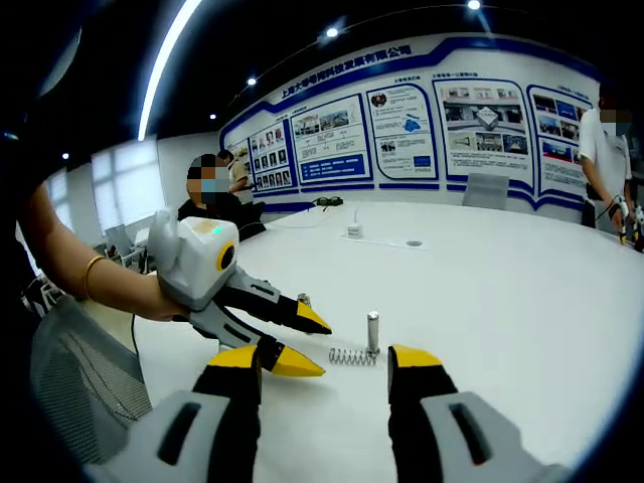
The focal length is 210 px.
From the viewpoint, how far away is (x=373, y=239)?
57.1 centimetres

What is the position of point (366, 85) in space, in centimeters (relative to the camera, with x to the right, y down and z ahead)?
(46.4, -184.5, 182.1)

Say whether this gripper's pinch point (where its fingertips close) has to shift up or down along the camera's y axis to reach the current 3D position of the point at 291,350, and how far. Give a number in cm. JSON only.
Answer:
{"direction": "down", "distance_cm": 2.9}

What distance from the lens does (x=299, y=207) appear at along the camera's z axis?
3227 mm

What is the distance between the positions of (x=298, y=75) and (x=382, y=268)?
3.153 meters

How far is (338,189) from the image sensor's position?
2660 mm

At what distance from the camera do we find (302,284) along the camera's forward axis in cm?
39.4

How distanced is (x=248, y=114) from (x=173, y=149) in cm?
188.4

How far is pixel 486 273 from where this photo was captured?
0.315m

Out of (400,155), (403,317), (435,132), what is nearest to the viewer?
(403,317)

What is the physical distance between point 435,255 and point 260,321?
379 mm

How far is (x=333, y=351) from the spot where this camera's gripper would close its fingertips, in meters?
0.111

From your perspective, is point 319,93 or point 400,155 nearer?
point 400,155

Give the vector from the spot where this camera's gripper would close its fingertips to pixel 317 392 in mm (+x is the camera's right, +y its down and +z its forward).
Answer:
(-12, 81, 49)

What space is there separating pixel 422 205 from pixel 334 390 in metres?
0.952

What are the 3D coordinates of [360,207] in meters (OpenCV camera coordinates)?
(0.175, -0.204, 1.027)

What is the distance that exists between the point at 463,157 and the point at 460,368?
209.7 cm

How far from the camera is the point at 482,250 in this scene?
0.406 metres

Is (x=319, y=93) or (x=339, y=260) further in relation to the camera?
(x=319, y=93)

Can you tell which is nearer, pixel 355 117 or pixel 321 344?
pixel 321 344

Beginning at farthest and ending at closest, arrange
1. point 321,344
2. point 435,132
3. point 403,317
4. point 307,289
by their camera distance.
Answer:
point 435,132 → point 307,289 → point 403,317 → point 321,344

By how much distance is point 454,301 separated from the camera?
270 mm

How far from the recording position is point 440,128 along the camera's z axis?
1.594m

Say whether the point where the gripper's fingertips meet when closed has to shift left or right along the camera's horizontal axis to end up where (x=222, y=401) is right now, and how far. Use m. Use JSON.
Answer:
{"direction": "left", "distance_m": 0.039}

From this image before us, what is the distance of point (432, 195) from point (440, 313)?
2043 millimetres

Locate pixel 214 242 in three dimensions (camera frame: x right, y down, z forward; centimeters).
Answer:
(-8.3, -0.5, 14.4)

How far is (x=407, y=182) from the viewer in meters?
2.065
